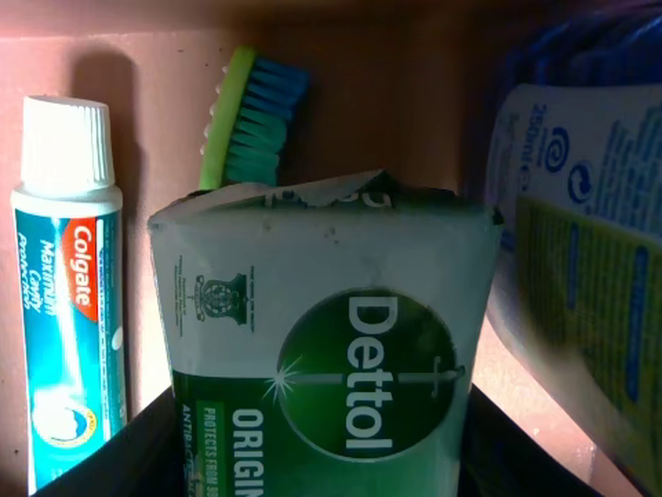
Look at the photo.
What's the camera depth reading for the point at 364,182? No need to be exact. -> 3 in
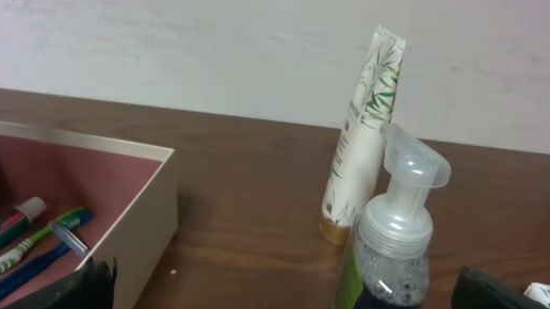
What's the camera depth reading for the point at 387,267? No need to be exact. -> 7 in
